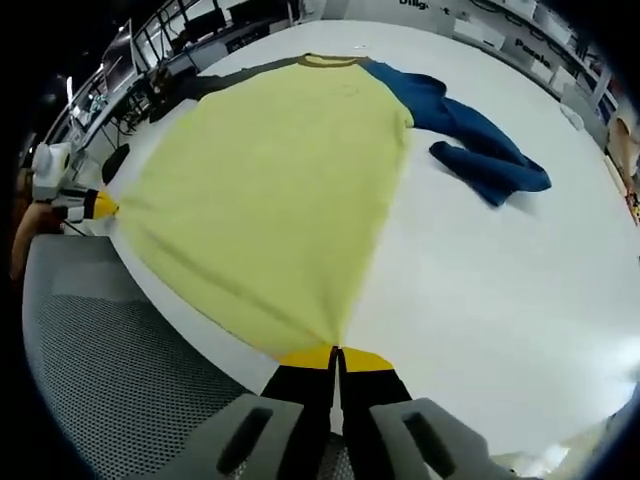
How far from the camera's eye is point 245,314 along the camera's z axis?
0.436 feet

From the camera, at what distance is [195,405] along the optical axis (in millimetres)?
102

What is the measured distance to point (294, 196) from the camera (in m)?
0.16

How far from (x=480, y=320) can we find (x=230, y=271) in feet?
0.61

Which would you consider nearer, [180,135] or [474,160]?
[474,160]

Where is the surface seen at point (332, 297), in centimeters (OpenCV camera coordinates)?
(0.1, 3.0, 13.2)

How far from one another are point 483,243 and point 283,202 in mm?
164

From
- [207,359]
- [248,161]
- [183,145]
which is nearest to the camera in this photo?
[207,359]

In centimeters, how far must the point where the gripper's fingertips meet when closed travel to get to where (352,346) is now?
0.8

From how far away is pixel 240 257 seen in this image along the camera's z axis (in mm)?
147

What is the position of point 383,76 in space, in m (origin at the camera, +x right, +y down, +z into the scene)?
(0.077, -0.257, 0.227)

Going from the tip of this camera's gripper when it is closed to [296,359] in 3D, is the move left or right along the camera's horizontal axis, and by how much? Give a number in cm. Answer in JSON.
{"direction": "left", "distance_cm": 2.8}

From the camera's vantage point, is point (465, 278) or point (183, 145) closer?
point (465, 278)

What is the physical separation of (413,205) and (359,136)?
87 millimetres

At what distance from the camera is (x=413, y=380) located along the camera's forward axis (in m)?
0.11

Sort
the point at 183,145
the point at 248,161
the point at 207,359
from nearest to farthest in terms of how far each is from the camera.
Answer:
the point at 207,359
the point at 248,161
the point at 183,145

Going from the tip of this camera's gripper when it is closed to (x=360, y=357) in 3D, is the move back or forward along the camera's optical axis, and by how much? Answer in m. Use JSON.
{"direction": "back", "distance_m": 0.035}

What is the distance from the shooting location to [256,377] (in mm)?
119

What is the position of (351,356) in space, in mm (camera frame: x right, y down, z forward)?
(10, 52, 93)

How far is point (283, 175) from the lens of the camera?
0.17 metres

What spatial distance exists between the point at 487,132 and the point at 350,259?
0.20 metres

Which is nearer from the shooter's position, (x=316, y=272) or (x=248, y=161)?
(x=316, y=272)

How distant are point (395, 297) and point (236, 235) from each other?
0.12 m

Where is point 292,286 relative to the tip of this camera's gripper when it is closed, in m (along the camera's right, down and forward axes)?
(-0.037, -0.031, 0.009)

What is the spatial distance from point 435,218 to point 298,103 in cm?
20.6

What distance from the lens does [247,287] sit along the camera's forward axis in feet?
0.45

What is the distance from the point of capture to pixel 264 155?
180 mm
